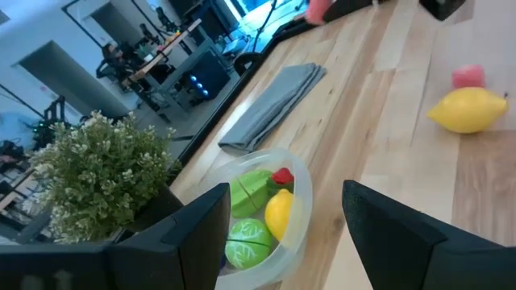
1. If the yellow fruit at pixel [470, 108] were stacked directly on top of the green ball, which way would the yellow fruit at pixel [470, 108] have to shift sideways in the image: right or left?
left
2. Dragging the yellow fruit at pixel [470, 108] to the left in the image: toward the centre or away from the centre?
toward the centre
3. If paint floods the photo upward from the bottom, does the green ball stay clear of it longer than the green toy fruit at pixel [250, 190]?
no
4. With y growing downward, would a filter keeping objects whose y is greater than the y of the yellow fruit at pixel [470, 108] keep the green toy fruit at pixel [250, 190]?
yes
